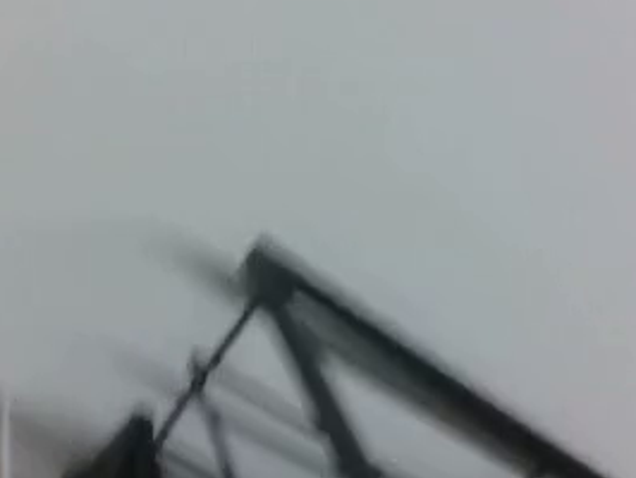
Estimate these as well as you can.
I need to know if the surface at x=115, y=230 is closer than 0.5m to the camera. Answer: No
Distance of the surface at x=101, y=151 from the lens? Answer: 0.596m
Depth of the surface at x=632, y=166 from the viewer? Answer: 0.648m
